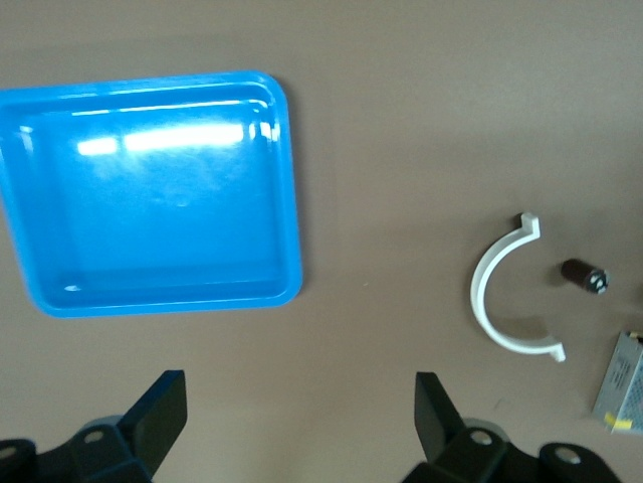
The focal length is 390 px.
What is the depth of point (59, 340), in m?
0.515
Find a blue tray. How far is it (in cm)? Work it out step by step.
Location: (148, 188)
Endpoints: (138, 79), (157, 312)
Size in pixels = √((157 - 138)² + (312 - 79)²) = 234 px
Actual size ≈ 26.4 cm
Distance from the camera = focal length × actual size / size in pixels = 390 × 26.4 / 234 = 44.0 cm
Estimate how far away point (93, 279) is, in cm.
49.1
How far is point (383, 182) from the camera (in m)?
0.460
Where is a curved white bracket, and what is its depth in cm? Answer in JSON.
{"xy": [527, 231], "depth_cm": 45.5}
